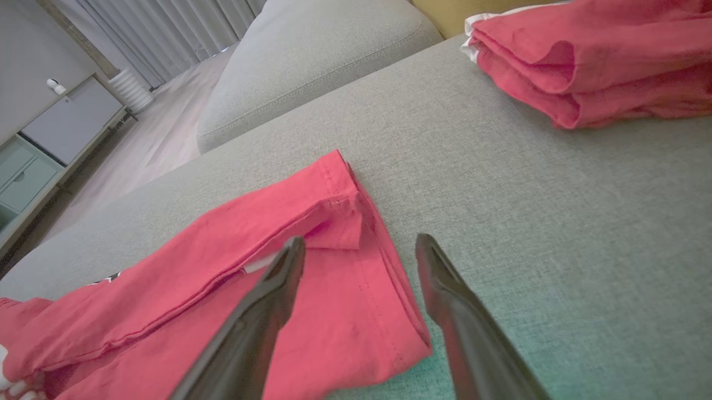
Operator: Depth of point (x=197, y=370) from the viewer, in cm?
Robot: About 5.8 cm from the camera.
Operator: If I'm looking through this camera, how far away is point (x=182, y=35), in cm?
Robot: It's about 305.8 cm away.
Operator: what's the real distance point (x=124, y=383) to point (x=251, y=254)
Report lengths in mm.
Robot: Close to 113 mm.
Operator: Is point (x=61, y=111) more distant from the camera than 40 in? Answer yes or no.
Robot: Yes
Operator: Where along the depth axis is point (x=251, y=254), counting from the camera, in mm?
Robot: Close to 165 mm.
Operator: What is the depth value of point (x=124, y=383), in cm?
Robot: It's about 16.2 cm away.
